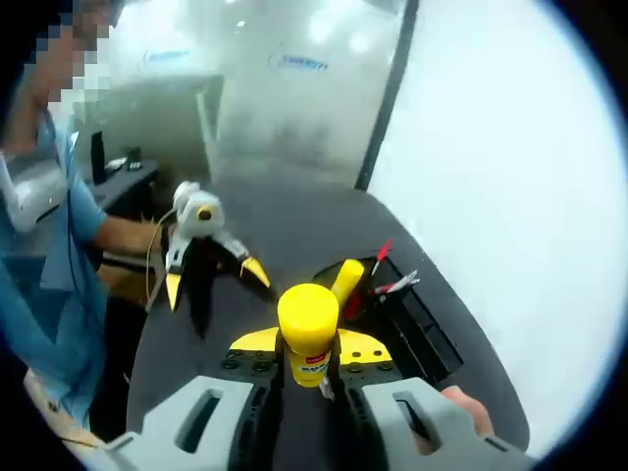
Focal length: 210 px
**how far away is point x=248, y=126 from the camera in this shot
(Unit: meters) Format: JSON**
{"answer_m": 0.804}

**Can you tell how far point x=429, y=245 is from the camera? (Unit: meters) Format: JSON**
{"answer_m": 0.601}

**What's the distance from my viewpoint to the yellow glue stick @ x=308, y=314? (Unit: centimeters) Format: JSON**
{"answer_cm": 9.3}

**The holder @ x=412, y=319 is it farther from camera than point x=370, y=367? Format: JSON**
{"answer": true}

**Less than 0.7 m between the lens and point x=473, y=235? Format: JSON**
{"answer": true}

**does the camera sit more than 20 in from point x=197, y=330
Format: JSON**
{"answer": false}

